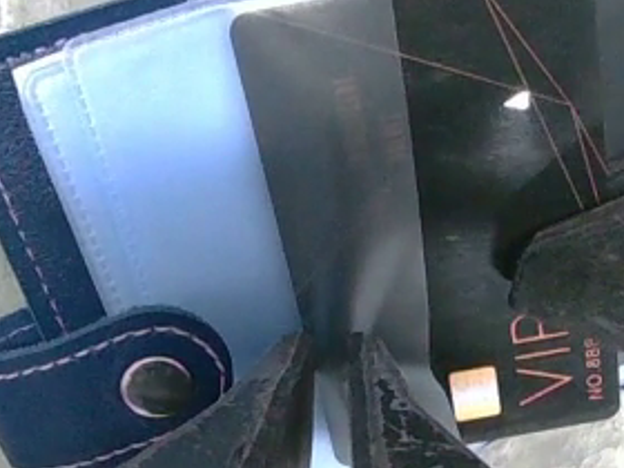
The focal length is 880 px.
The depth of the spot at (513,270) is 148 mm.
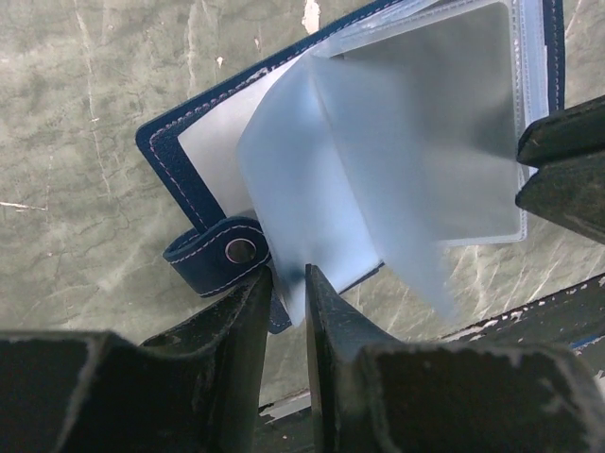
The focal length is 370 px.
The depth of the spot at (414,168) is 148 mm.
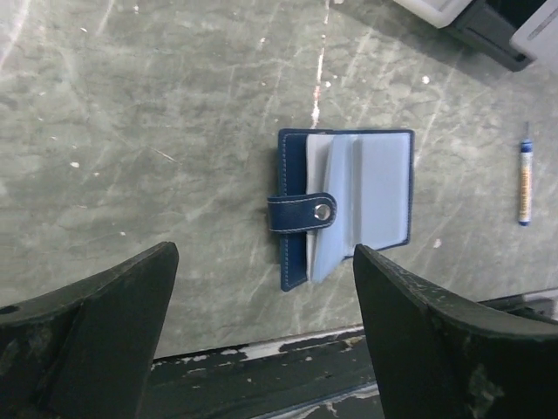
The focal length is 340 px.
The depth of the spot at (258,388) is 259 mm.
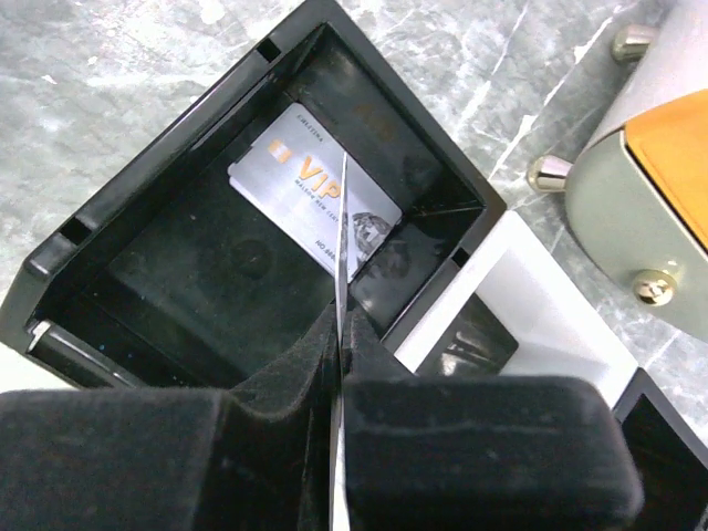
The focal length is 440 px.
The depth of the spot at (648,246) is 243 mm.
